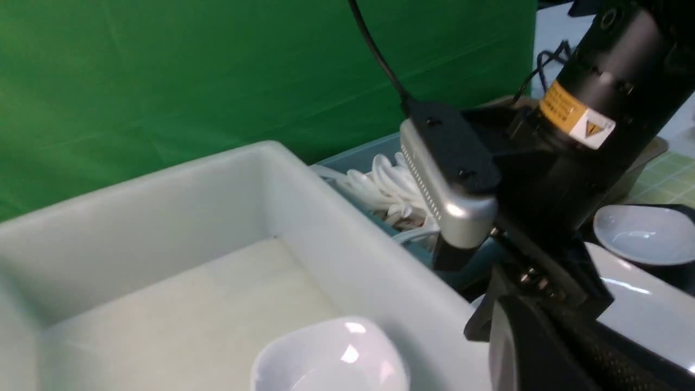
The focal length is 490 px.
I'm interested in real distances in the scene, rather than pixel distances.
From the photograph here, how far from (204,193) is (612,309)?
0.536m

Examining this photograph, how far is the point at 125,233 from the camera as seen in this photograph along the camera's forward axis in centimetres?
64.7

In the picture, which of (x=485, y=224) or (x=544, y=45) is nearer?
(x=485, y=224)

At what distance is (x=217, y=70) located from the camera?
658 mm

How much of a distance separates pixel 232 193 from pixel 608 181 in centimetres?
54.0

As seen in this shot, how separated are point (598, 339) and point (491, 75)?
89.8cm

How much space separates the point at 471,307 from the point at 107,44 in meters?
0.502

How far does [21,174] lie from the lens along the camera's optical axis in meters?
0.589

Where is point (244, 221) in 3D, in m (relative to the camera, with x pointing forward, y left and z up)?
(0.727, 0.156, -0.029)

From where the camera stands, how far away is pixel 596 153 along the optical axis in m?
0.239

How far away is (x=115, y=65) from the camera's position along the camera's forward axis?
59.3 centimetres

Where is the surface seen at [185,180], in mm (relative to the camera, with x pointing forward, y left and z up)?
(660, 219, 28)

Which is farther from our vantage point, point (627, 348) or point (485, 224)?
point (485, 224)

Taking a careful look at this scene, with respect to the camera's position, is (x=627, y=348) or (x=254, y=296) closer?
(x=627, y=348)

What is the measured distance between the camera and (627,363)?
0.089m

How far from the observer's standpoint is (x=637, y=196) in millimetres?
774

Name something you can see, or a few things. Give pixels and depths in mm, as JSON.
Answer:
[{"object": "plate", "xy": [640, 320], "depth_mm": 560}, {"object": "dish", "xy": [646, 234], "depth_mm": 685}]

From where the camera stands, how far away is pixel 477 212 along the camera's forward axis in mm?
213
